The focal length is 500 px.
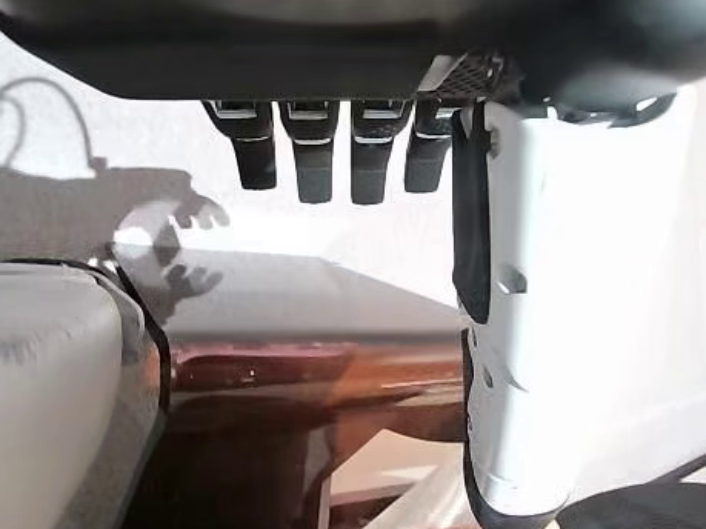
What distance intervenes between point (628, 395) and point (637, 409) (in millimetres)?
35

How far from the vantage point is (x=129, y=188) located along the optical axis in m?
0.473

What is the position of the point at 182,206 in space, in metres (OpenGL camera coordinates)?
(-0.172, 0.059, -0.495)

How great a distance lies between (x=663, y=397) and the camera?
0.858m

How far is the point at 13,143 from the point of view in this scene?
1.405ft

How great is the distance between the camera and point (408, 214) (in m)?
0.612

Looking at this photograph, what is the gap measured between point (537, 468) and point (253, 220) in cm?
46.6

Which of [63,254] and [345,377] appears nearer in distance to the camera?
[345,377]

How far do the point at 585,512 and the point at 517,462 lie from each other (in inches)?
16.71

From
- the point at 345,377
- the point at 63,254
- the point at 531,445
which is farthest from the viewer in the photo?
the point at 63,254

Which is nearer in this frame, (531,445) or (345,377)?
(531,445)

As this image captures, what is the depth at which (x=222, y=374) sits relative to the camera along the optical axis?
233 mm

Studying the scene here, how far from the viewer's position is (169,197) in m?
0.489

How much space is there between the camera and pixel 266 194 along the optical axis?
1.735 ft

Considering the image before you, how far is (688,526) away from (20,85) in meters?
0.654

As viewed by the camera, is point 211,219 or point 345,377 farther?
point 211,219

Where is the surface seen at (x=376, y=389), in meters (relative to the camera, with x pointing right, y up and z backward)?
(0.012, -0.066, -0.270)

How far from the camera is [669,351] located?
86.7 cm

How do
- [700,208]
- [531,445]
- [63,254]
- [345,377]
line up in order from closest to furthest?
[531,445]
[345,377]
[63,254]
[700,208]

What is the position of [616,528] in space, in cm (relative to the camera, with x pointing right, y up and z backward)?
(20.6, -20.6, -40.7)

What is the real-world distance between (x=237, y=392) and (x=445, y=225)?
45.5cm

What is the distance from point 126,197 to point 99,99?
0.096 meters

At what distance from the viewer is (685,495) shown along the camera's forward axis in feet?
1.374
